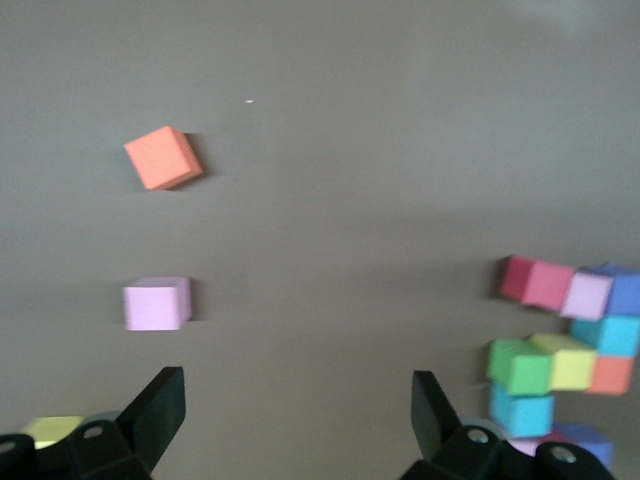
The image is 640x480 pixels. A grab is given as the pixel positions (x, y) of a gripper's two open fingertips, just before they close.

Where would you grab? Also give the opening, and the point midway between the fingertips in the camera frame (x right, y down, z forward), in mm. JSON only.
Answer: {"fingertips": [[141, 132], [184, 189]], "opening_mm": 89, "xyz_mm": [-208, -108, 504]}

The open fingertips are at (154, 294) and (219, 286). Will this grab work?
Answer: No

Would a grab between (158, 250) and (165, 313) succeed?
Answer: No

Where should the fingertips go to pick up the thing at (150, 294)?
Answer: [[160, 269], [165, 332]]

